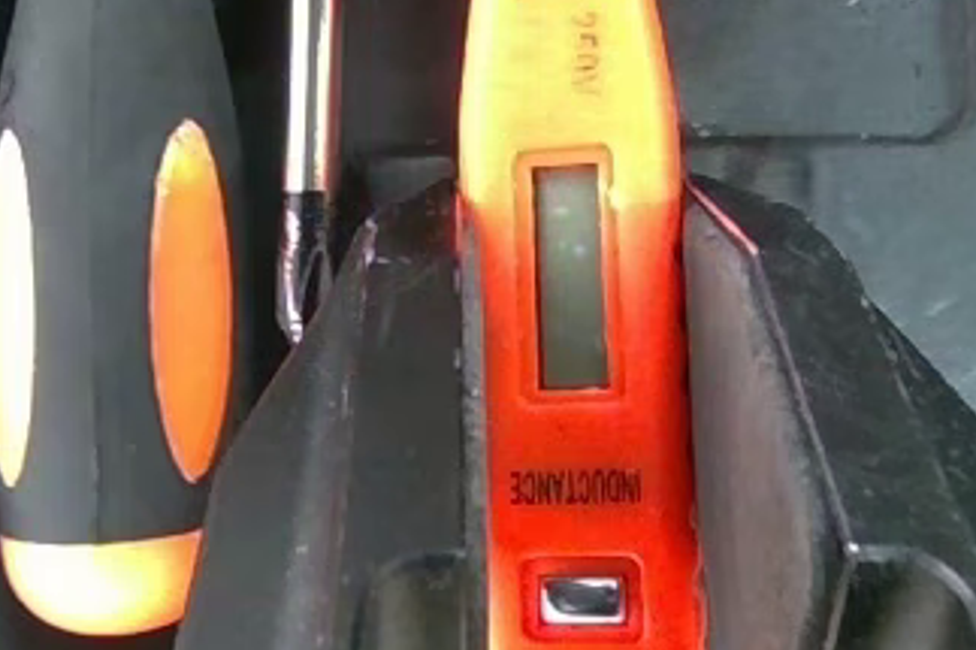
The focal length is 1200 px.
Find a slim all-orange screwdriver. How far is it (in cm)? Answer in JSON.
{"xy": [566, 185], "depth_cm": 8.9}
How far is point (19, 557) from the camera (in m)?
0.100
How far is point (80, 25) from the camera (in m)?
0.107
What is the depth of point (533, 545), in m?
0.085
